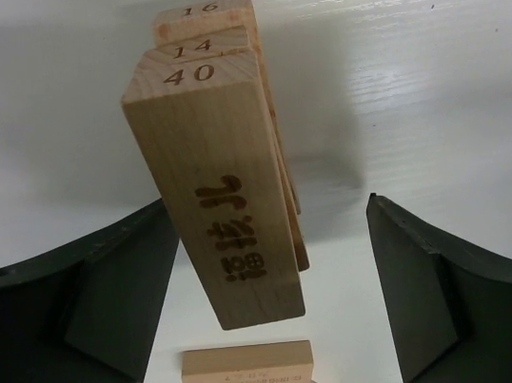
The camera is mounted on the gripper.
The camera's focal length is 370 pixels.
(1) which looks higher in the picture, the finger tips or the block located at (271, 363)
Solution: The finger tips.
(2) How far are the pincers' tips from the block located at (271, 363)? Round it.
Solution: 12 centimetres.
